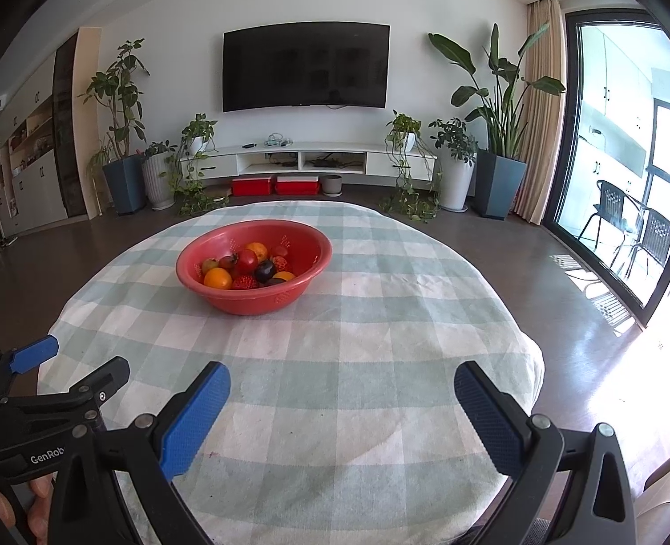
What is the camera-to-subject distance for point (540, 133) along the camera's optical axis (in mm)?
1698

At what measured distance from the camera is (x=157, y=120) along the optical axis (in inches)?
71.24

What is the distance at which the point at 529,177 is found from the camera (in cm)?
198.2

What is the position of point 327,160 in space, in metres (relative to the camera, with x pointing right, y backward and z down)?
(-0.062, -2.077, -0.909)

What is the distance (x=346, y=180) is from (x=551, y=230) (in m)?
2.06

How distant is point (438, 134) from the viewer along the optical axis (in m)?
1.79

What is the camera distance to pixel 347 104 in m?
1.81

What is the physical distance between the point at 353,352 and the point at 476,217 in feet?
7.33

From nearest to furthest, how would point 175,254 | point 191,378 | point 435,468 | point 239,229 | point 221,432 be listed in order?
point 435,468
point 221,432
point 191,378
point 239,229
point 175,254

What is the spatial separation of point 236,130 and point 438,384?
2370 mm

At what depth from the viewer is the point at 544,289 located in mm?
1259

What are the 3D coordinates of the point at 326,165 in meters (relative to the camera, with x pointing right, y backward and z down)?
(-0.067, -2.020, -0.834)

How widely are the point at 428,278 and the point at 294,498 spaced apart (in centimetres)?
32.5

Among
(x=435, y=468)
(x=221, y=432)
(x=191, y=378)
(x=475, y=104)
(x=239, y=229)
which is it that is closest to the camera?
(x=435, y=468)

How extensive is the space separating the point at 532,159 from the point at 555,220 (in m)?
0.66

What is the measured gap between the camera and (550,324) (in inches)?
39.55

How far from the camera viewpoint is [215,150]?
196.7 centimetres

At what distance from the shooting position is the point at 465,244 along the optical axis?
1.62 metres

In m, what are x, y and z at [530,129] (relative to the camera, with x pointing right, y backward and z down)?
(1.788, -1.787, -1.360)

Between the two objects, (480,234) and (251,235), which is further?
(480,234)

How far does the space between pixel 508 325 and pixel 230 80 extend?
92.26 inches

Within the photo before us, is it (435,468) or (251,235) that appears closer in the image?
(435,468)

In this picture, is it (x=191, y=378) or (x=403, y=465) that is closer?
(x=403, y=465)
